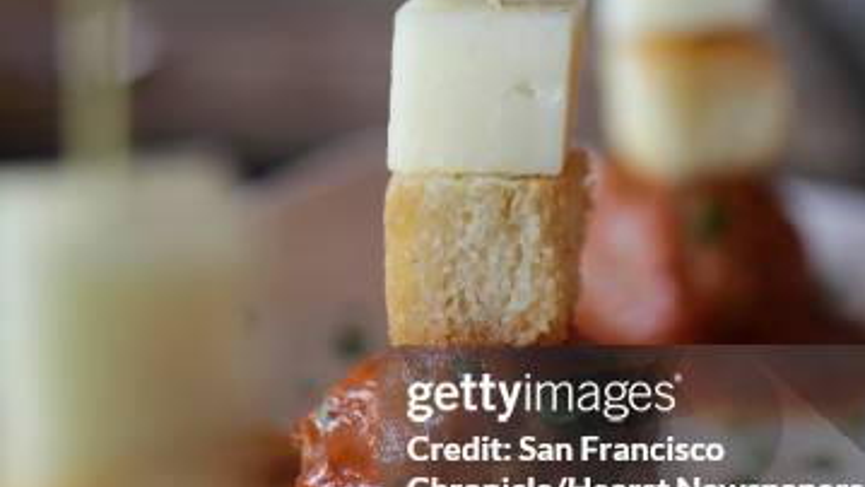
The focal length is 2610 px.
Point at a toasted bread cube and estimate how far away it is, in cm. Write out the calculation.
Position in the image: (485, 256)
Edge pixels: (386, 288), (581, 225)
Span in pixels = sqrt((581 - 386)^2 + (288 - 225)^2) = 205 px
Physical span ≈ 2.1 cm
Distance from the camera = focal length * physical span / span in pixels = 2610 * 2.1 / 205 = 26.7 cm
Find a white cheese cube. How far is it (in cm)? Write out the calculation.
Position in the image: (485, 83)
Edge pixels: (389, 141), (581, 25)
Span in pixels = sqrt((581 - 389)^2 + (141 - 25)^2) = 224 px
Physical span ≈ 2.2 cm
Distance from the camera = focal length * physical span / span in pixels = 2610 * 2.2 / 224 = 25.6 cm
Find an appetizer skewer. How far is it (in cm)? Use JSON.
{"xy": [483, 292], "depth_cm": 27.1}
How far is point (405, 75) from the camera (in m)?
0.257
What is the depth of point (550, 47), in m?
0.258
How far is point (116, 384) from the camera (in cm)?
22.5
